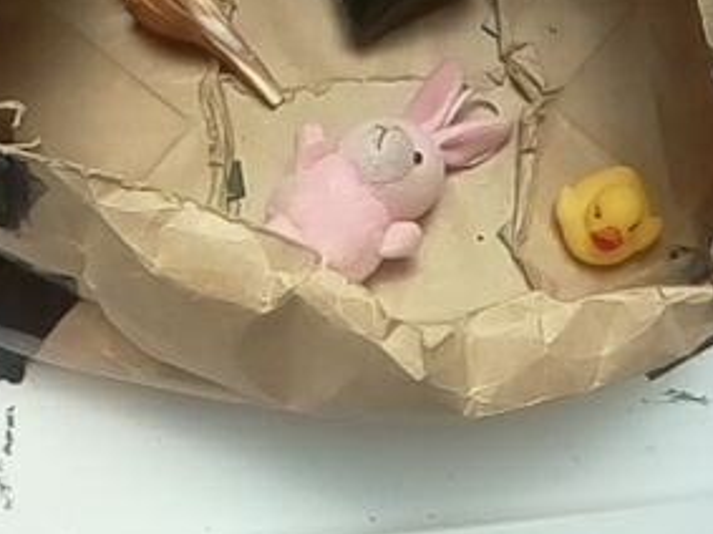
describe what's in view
A pink plush bunny and a yellow rubber duck lie in a crumpled brown paper or cardboard container on a white surface, with a shiny brownish object and a dark object partly in view at the top.
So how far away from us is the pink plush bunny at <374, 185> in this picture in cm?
~28.0 cm.
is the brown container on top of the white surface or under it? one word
on
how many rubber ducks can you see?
just one
